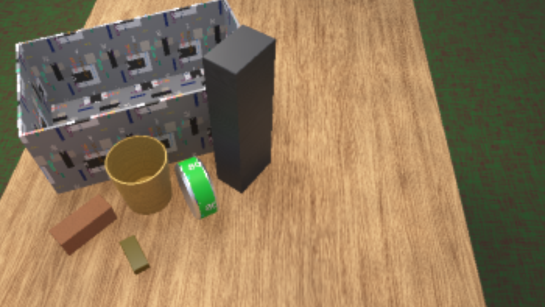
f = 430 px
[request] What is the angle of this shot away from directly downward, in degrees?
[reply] 39
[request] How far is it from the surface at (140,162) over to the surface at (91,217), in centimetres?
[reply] 11
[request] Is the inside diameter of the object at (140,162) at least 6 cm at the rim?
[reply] yes
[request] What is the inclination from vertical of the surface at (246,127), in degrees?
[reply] 0
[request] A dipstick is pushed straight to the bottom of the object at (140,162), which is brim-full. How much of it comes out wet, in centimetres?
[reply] 9
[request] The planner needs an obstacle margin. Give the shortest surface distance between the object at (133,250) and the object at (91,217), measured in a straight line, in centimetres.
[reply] 4
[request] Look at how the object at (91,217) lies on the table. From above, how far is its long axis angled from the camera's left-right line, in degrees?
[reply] 48
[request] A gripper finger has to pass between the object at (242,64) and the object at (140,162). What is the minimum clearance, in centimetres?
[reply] 6
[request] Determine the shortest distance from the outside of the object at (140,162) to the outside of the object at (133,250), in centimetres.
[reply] 4
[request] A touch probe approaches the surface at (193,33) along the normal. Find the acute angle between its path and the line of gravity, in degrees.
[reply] 90
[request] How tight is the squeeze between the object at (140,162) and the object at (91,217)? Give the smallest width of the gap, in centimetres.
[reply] 2
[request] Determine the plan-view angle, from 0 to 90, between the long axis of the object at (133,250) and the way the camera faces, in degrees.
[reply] 36
